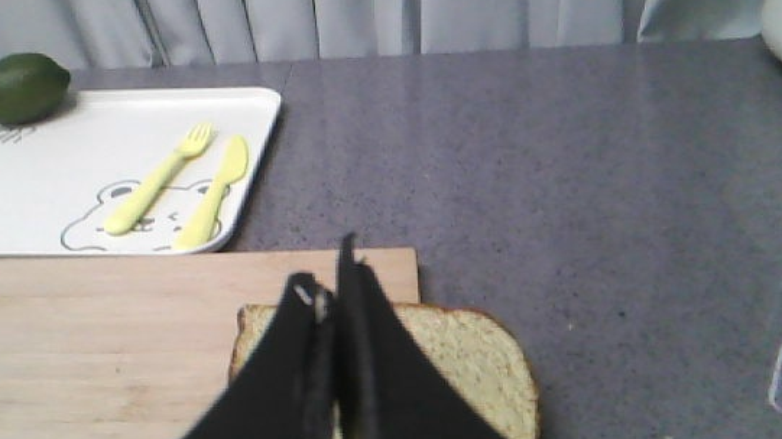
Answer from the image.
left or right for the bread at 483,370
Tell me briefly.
The bread at 483,370 is positioned to the gripper's right.

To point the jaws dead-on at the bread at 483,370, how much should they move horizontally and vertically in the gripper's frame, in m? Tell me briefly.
Move 0.072 m to the right and 0.150 m down.

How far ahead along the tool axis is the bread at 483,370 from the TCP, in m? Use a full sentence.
The axial distance from the jaws to the bread at 483,370 is 0.174 m.

